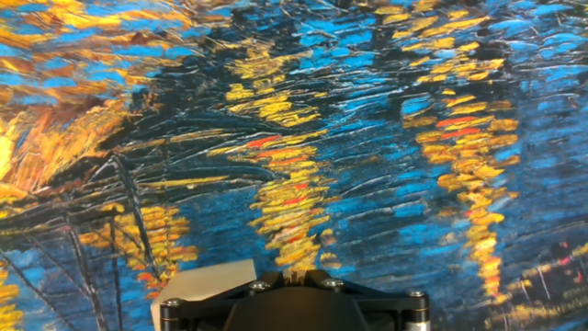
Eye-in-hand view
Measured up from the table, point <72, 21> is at 0.0 centimetres.
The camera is 31.5 centimetres above the table.
